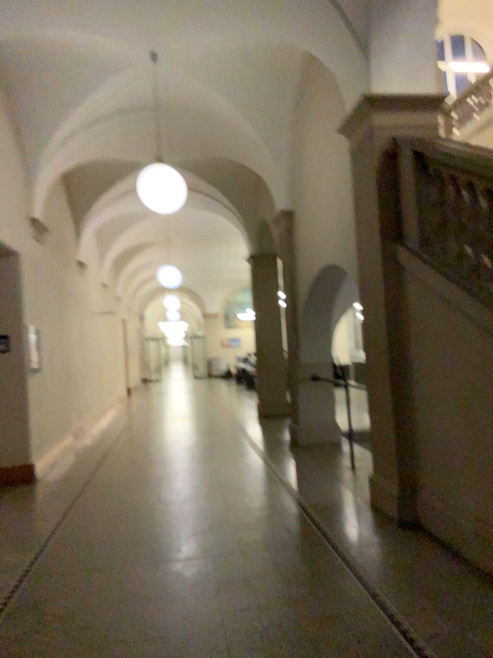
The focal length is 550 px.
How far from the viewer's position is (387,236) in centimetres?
438

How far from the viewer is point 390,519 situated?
171 inches

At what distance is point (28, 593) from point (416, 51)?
469 cm

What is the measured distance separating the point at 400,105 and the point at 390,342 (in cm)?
186

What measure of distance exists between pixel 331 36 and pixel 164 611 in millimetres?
4487

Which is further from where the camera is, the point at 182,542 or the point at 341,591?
the point at 182,542

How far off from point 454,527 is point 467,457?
0.50 m

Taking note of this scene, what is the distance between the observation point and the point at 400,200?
423 centimetres

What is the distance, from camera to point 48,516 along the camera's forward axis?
4.77 metres

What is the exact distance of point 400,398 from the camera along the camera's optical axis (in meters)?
4.25

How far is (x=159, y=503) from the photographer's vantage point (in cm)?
500

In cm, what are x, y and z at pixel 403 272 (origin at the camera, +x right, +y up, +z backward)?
(120, 38, -420)

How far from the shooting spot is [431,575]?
130 inches

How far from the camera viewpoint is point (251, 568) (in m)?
3.54

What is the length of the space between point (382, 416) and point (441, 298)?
1.15 metres

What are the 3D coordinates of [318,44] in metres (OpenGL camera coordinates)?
(0.63, 2.39, -4.74)

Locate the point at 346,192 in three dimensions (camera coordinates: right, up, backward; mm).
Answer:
(916, 1167, -4988)

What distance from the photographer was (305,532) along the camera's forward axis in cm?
417

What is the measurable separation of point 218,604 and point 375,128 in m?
3.66
